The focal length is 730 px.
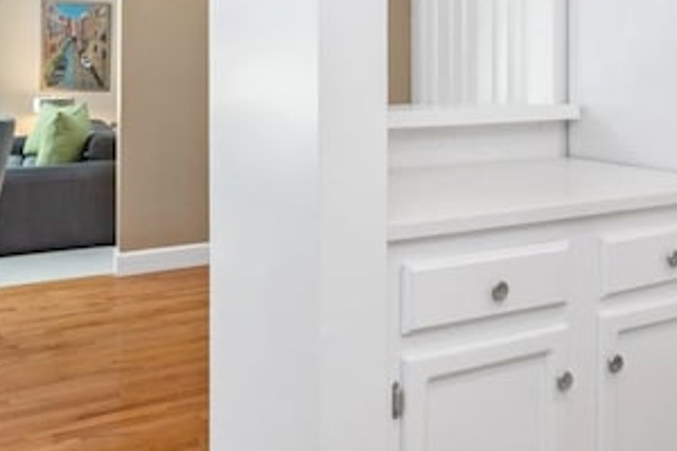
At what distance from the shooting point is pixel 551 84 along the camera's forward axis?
215cm

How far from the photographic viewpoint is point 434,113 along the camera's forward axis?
6.21ft

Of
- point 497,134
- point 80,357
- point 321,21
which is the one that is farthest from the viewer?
point 80,357

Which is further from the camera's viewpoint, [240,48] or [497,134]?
[497,134]

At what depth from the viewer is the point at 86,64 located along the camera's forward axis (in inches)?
348

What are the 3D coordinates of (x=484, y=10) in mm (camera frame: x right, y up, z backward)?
(547, 808, -2625)

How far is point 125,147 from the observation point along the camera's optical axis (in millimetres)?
4231

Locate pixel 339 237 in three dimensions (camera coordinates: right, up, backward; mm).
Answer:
(6, -17, -1225)

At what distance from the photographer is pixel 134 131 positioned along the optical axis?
4237 millimetres

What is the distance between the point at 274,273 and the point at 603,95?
3.77ft

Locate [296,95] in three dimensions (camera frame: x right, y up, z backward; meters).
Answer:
(-0.07, 0.23, -1.28)

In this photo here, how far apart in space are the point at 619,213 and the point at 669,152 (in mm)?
444

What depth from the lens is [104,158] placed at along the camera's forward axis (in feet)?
18.5

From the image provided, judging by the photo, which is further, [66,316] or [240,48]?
[66,316]

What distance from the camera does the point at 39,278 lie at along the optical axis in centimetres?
434

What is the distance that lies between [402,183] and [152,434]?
4.25 ft

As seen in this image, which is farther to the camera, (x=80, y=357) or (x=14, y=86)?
(x=14, y=86)

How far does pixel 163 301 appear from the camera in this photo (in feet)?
12.6

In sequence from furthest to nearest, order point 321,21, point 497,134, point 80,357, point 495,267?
point 80,357 → point 497,134 → point 495,267 → point 321,21

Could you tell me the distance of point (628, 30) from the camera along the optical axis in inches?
74.4

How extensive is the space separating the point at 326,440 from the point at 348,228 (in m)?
0.35

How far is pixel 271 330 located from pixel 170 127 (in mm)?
3058

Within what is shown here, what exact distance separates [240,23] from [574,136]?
111cm
